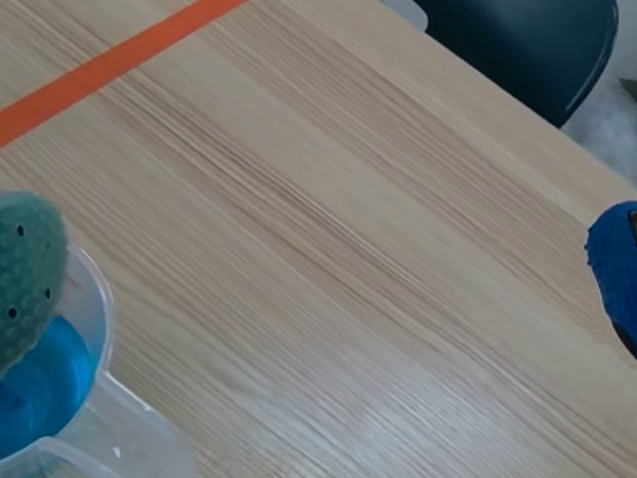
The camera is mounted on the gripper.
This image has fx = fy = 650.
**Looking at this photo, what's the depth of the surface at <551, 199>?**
444 mm

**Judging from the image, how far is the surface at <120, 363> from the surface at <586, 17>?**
419 mm

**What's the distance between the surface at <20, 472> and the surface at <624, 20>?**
1534 mm

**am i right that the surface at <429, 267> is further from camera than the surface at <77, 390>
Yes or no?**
yes

